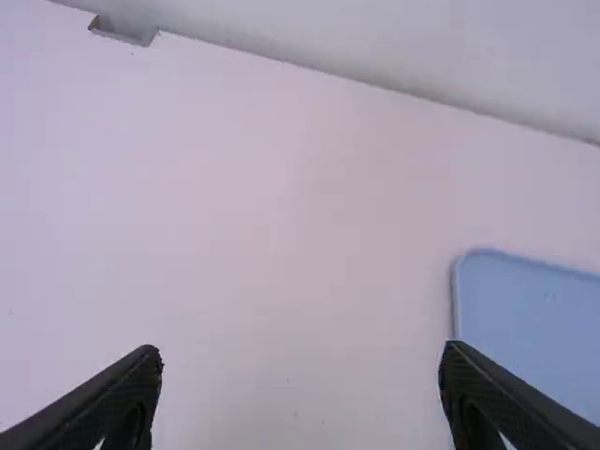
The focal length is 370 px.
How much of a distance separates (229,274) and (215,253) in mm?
21

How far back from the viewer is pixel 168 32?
0.424 m

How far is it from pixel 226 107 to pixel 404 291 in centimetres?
24.3

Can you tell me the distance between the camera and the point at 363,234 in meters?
0.326

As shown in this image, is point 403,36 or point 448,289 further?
point 403,36

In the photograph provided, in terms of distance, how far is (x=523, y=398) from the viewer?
0.063 metres

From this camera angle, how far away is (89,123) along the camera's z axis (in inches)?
12.95

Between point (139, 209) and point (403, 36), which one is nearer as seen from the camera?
point (139, 209)

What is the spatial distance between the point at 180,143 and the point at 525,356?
34.6cm

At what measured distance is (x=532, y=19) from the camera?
1.164 ft

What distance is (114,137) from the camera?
1.072ft

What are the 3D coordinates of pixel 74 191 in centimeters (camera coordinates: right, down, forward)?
(-18.4, -3.1, 29.7)

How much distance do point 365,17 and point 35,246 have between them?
36.8cm

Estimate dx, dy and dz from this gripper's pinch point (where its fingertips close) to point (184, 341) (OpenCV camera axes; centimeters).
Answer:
(-8.3, 4.5, 16.5)

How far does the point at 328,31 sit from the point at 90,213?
0.302 metres

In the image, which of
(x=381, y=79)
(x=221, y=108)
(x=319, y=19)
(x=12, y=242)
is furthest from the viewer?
(x=381, y=79)

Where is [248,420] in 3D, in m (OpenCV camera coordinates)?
(-0.035, 0.127, 0.244)

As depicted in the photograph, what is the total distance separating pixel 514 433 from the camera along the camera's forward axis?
6.4 centimetres

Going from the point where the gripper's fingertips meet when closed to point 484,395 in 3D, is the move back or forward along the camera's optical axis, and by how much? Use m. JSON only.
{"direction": "back", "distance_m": 0.022}

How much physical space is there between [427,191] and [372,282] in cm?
11.7

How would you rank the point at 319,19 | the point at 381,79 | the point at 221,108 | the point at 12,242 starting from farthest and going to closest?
the point at 381,79
the point at 319,19
the point at 221,108
the point at 12,242

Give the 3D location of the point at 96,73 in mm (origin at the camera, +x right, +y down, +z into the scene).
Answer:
(-201, -153, 356)

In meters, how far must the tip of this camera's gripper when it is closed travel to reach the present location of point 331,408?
0.186

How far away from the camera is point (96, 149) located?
318mm

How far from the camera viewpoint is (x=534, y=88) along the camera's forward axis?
41.6cm

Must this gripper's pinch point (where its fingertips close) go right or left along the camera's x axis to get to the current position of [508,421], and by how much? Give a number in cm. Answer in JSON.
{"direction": "right", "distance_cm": 3.7}

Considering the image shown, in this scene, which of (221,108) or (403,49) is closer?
(221,108)
